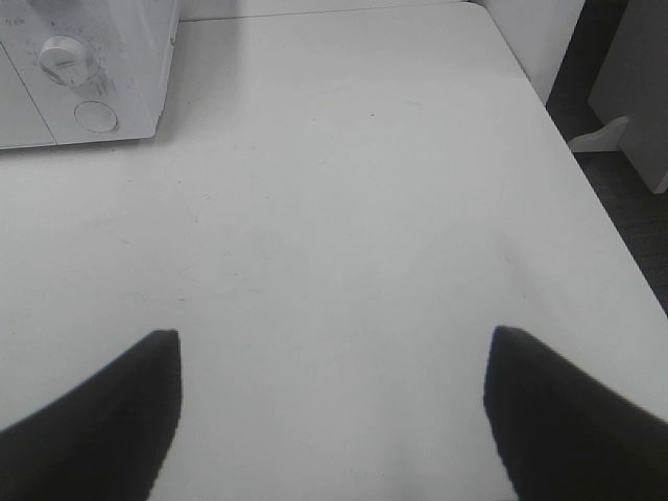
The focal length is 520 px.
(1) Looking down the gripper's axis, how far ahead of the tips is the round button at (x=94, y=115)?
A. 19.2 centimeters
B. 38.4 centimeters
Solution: B. 38.4 centimeters
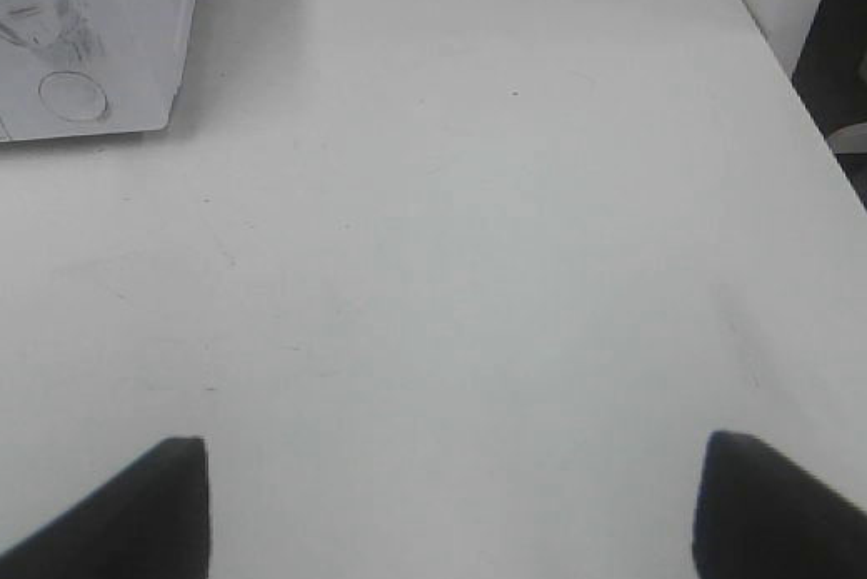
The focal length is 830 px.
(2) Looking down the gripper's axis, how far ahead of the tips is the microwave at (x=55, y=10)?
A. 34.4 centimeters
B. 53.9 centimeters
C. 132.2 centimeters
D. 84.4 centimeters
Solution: A. 34.4 centimeters
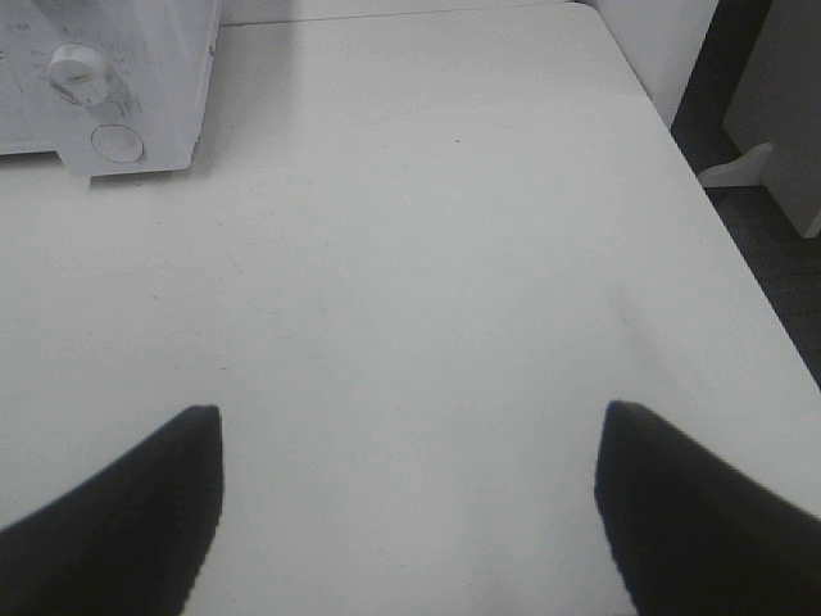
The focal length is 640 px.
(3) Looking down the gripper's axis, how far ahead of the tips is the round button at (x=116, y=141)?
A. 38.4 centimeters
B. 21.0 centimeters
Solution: A. 38.4 centimeters
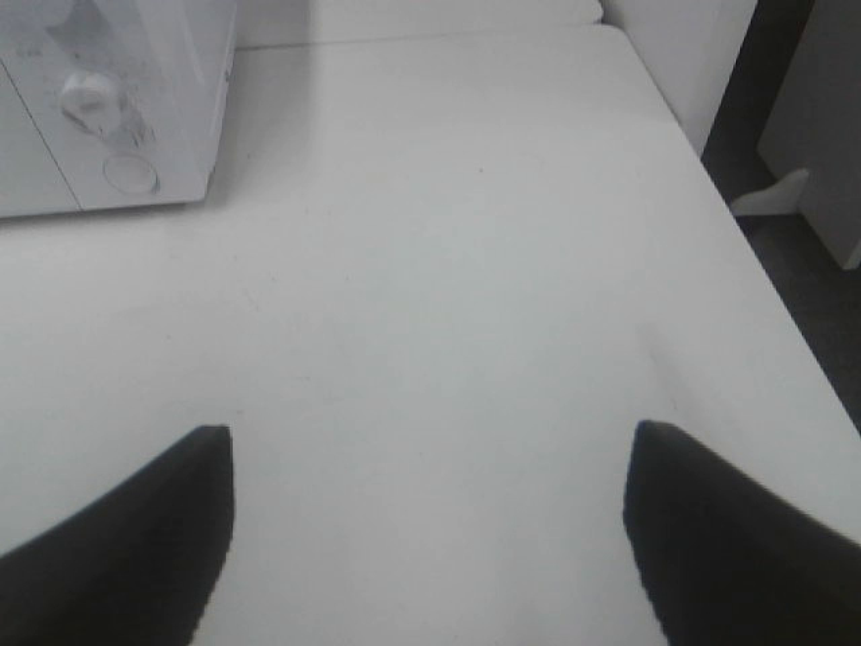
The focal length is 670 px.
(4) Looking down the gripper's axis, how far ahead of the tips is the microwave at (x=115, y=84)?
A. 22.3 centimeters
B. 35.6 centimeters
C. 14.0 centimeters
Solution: B. 35.6 centimeters
